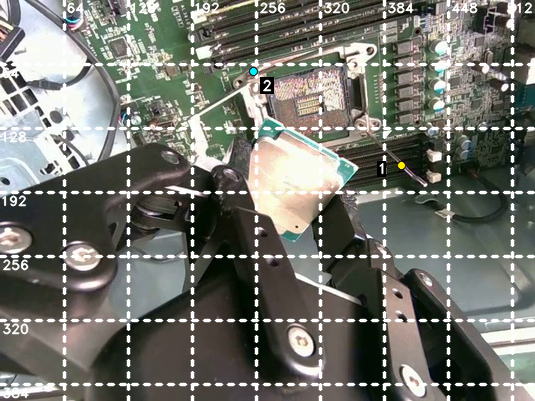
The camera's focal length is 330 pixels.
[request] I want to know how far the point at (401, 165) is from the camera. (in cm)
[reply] ~23.0 centimeters
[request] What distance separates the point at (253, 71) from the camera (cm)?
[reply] ~23.5 centimeters
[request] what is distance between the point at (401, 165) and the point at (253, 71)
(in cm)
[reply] ~12.3 centimeters
